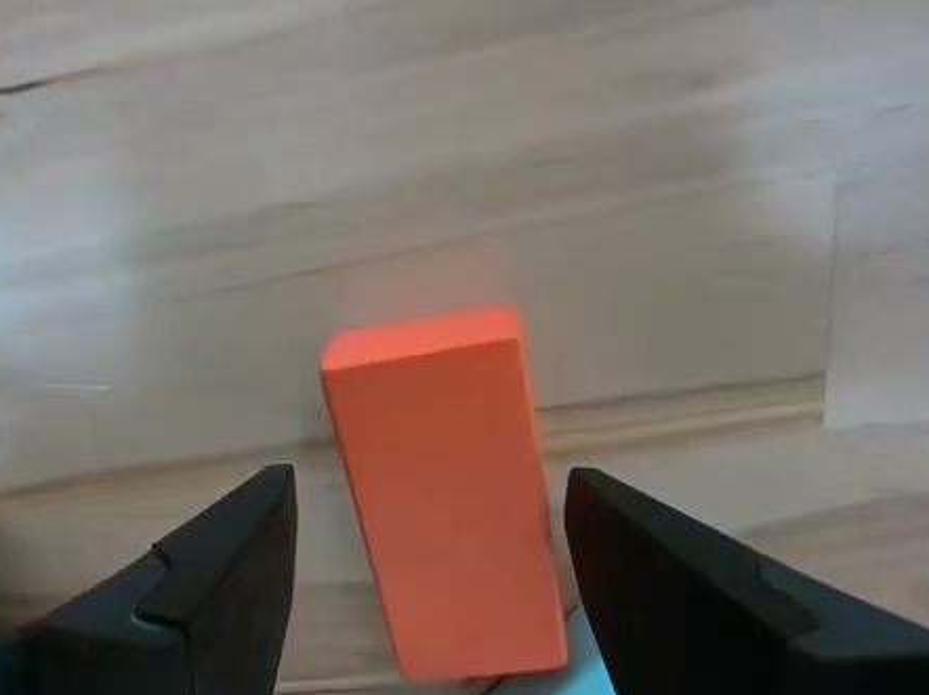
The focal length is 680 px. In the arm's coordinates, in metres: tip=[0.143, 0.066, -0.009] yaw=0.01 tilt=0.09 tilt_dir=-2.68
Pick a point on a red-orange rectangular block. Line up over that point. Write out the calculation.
Red-orange rectangular block: pixel (427, 376)
Where the gripper would land: (450, 502)
Gap right in the image ≈ -0.004 m
Gap up in the image ≈ 0.024 m
Image right, in the arm's axes = (cos(yaw), sin(yaw)) = (cos(0.01), sin(0.01)) = (1.000, 0.010)
Image up, in the arm's axes = (-sin(yaw), cos(yaw)) = (-0.010, 1.000)
Move = gap right × image right + gap up × image up = -0.004 × (1.000, 0.010) + 0.024 × (-0.010, 1.000) = (-0.004, 0.024) m
Target = tip + move = (0.143, 0.066) + (-0.004, 0.024) = (0.139, 0.090) m
Length of the move = √((-0.004)² + 0.024²) = 0.024 m
Lined up already (within 0.02 m)? 0.024 ≥ 0.02, so no
